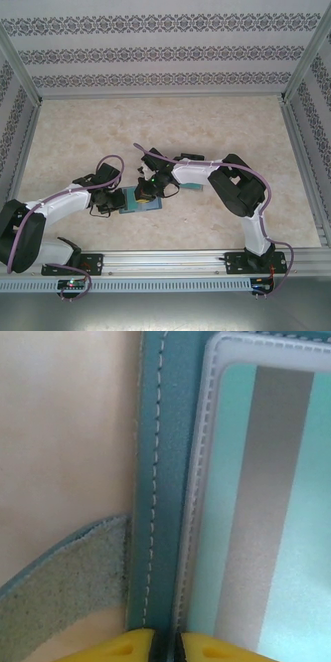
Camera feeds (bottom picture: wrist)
how far from the card holder at (x=158, y=464) are the gripper tips right now
In mm, please. Roughly is fine. Just the number.
Answer: 46
